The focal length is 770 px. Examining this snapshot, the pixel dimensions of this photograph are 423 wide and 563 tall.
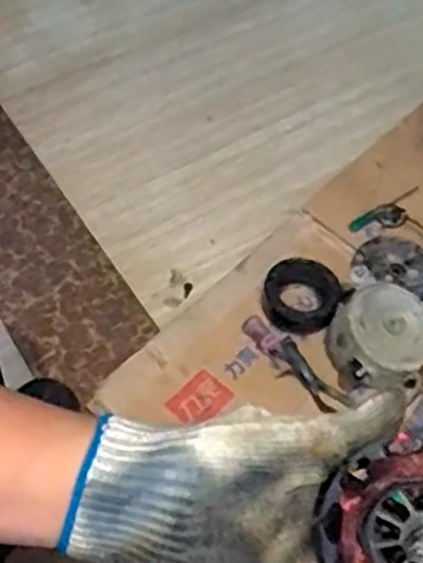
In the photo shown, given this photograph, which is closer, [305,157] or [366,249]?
[366,249]

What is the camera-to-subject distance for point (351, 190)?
3.297ft

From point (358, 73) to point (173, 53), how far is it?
11.22 inches

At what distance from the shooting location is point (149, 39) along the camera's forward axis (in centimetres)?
123.0

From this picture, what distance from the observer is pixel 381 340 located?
0.808 m

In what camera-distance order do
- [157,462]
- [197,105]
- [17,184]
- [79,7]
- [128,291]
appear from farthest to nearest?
[79,7], [197,105], [17,184], [128,291], [157,462]

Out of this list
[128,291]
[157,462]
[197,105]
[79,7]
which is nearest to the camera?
[157,462]

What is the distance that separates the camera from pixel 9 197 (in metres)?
1.002

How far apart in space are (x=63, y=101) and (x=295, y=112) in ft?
1.114

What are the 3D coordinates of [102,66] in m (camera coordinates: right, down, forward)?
(-0.168, -0.331, 1.193)

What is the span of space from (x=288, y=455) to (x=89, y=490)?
0.266 feet

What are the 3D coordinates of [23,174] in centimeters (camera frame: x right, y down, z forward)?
(-25.3, -14.4, 103.4)

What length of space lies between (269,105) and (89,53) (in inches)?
11.81

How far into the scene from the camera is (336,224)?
983 millimetres

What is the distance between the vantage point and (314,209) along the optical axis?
98.9 cm

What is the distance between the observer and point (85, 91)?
1153 mm

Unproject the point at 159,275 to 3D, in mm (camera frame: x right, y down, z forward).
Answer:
(-64, -7, 945)

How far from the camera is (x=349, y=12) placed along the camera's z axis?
50.87 inches

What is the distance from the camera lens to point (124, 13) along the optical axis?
1272mm

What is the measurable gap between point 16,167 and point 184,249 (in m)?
0.264

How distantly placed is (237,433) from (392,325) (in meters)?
0.545

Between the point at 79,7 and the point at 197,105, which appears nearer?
the point at 197,105

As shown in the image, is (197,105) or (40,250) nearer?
(40,250)
